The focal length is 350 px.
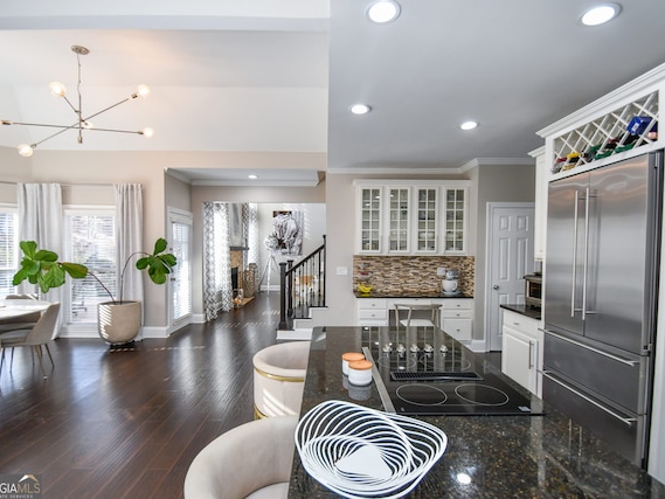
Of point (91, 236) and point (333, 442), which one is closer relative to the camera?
point (333, 442)

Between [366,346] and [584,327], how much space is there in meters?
1.44

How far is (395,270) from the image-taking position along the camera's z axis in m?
5.34

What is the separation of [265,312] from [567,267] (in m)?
6.31

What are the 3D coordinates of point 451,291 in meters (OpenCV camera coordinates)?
(1.74, 0.61, 5.00)

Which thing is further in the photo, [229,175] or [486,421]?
[229,175]

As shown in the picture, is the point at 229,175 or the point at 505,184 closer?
the point at 505,184

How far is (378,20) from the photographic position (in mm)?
1731

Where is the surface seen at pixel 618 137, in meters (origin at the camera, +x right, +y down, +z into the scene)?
(1.77, -0.69, 2.10)

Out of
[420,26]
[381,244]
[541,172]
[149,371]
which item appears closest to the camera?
[420,26]

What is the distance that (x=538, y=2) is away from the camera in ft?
5.24

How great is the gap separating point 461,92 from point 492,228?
2671mm

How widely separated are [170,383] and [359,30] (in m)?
3.73

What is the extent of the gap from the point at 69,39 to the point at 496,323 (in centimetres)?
583

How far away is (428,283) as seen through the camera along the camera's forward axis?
5307 mm

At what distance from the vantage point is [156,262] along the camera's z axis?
16.6ft

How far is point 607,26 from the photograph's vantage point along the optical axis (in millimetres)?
1750

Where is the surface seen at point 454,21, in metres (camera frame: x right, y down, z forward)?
(0.62, -1.15, 1.73)

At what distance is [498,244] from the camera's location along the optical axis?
4781mm

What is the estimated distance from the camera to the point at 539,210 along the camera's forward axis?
318cm

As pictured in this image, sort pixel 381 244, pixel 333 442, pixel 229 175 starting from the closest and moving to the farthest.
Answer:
pixel 333 442 < pixel 381 244 < pixel 229 175

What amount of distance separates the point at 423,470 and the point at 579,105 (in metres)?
3.12

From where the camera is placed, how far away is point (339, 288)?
5280 millimetres
